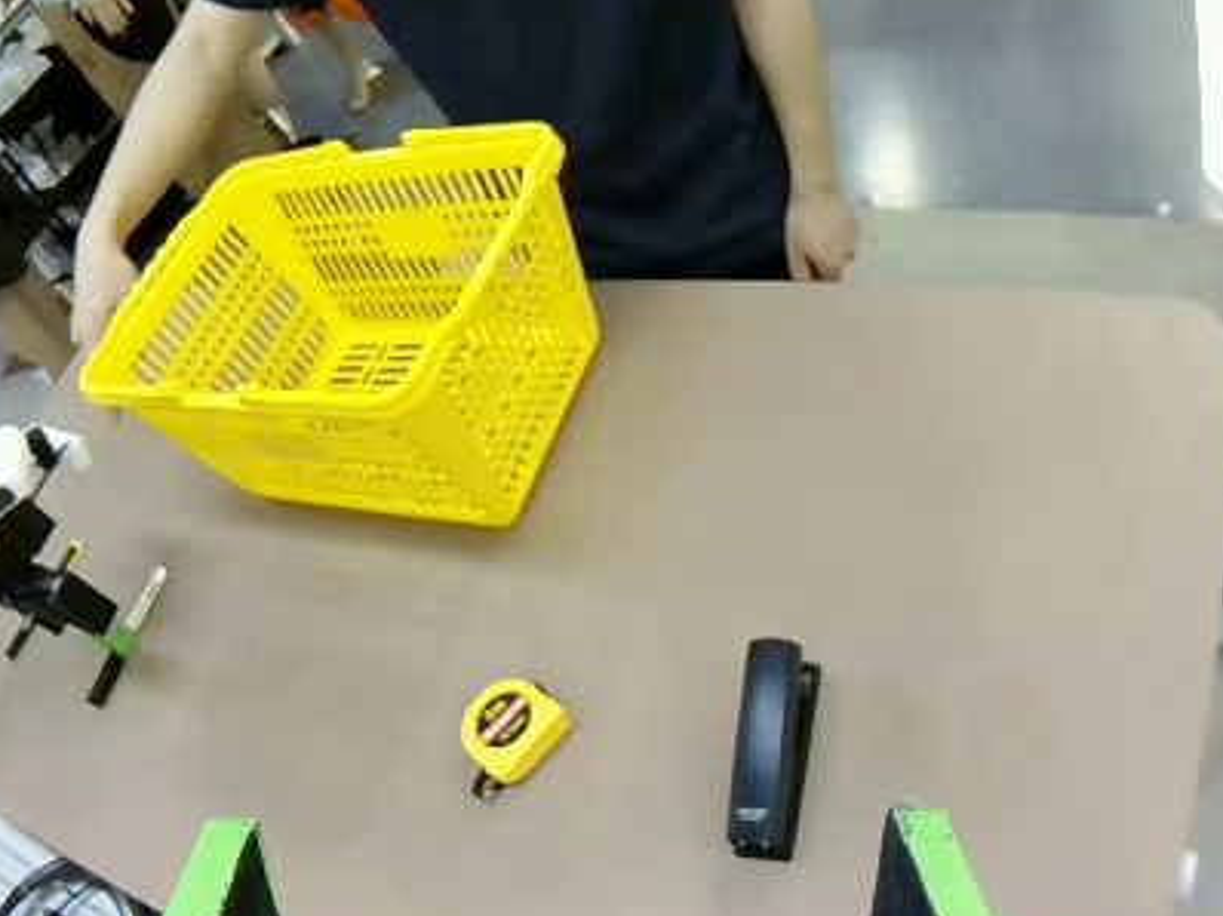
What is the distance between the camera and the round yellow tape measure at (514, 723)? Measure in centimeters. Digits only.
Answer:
67.8
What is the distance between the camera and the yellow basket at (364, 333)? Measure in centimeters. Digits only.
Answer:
100.1
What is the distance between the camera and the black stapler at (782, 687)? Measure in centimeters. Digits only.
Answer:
58.7
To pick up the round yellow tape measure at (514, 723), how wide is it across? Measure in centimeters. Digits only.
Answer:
6.0
